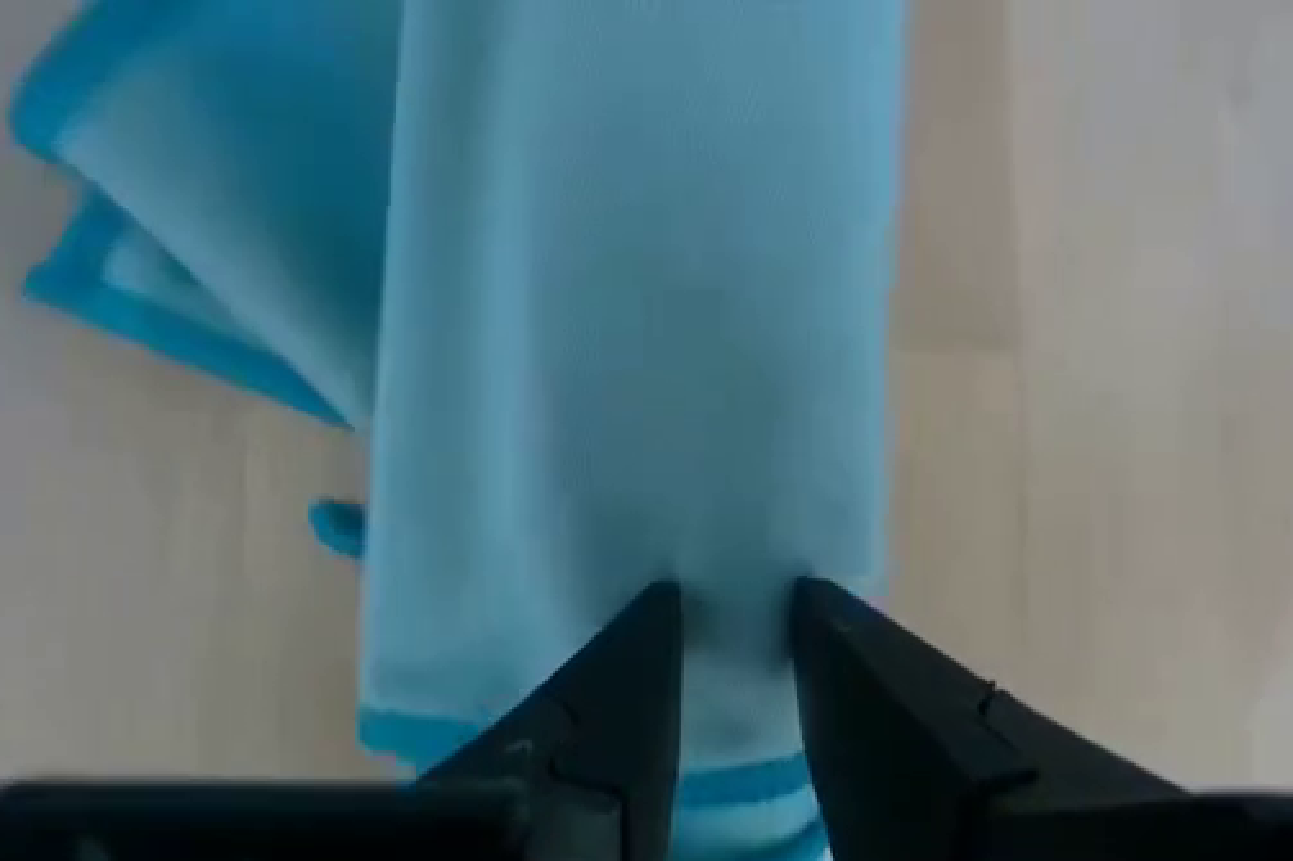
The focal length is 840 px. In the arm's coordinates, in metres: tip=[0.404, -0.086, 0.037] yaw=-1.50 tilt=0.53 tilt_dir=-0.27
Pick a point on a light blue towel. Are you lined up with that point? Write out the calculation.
Light blue towel: pixel (492, 219)
Where the gripper would land: (722, 617)
Error right in the image ≈ -0.031 m
Error up in the image ≈ 0.054 m
Image right, in the arm's axes = (cos(yaw), sin(yaw)) = (cos(-1.50), sin(-1.50)) = (0.071, -0.997)
Image up, in the arm's axes = (-sin(yaw), cos(yaw)) = (0.997, 0.071)
Move = error right × image right + error up × image up = -0.031 × (0.071, -0.997) + 0.054 × (0.997, 0.071) = (0.052, 0.035) m
New position = tip + move = (0.404, -0.086) + (0.052, 0.035) = (0.456, -0.051) m
Distance to move = √(0.052² + 0.035²) = 0.063 m
Lined up (within 0.02 m)? 0.063 ≥ 0.02, so no
